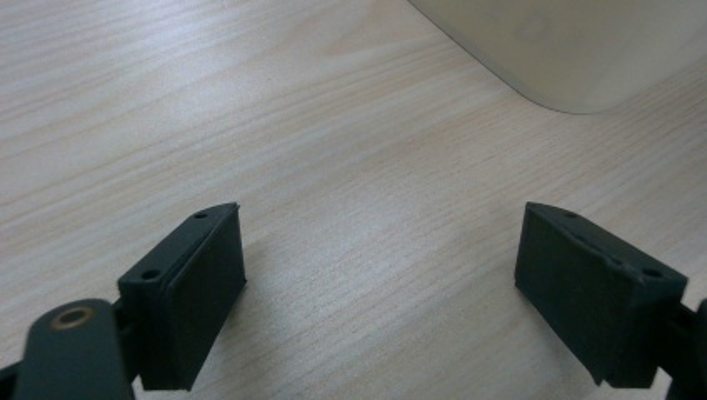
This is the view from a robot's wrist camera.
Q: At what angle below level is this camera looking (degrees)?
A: about 62 deg
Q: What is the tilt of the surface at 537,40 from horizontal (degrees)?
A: about 89 deg
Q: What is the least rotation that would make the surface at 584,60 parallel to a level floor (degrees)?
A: about 89 deg
